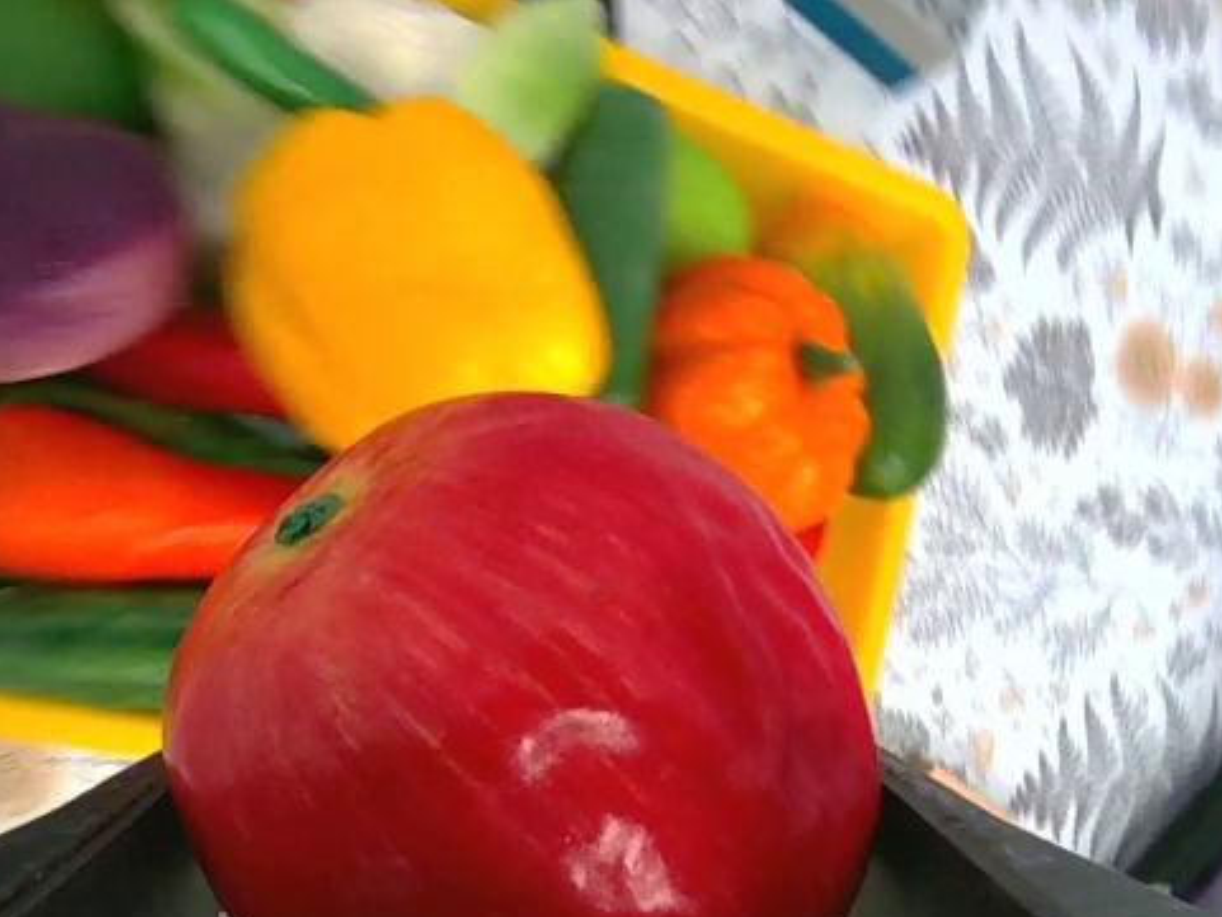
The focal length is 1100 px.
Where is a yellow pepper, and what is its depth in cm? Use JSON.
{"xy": [407, 275], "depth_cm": 22.7}
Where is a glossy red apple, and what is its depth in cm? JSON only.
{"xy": [519, 745], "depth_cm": 9.8}
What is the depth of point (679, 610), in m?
0.10
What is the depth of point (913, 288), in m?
0.40
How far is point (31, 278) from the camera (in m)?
0.24
